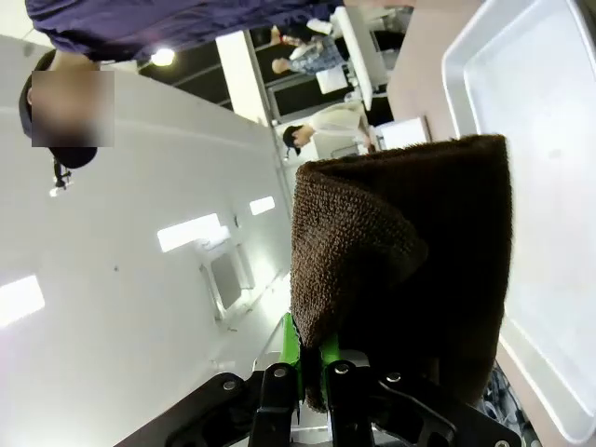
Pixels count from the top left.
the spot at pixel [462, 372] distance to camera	13 centimetres.
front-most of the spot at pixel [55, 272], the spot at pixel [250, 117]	The spot at pixel [55, 272].
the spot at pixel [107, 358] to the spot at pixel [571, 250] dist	223 centimetres.
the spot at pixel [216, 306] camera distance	312 centimetres.
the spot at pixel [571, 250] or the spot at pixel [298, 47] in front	The spot at pixel [571, 250].
